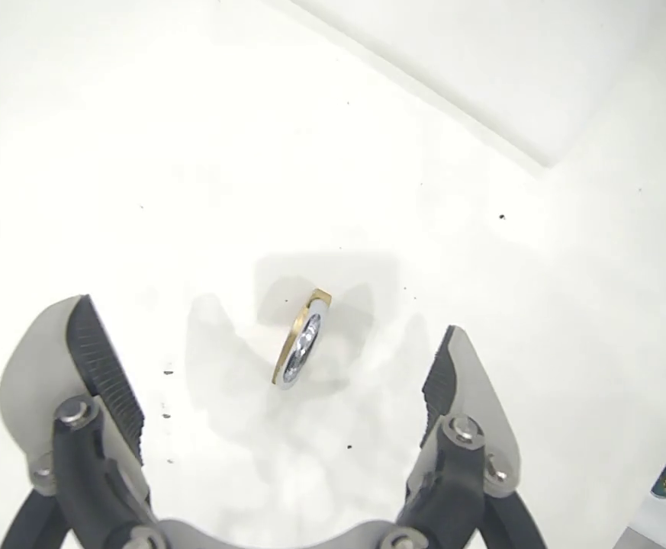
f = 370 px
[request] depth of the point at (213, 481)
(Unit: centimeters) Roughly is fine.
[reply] roughly 18 centimeters
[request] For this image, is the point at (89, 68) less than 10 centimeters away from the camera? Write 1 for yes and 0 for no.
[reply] 0
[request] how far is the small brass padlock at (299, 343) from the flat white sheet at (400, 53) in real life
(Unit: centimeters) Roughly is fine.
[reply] roughly 15 centimeters
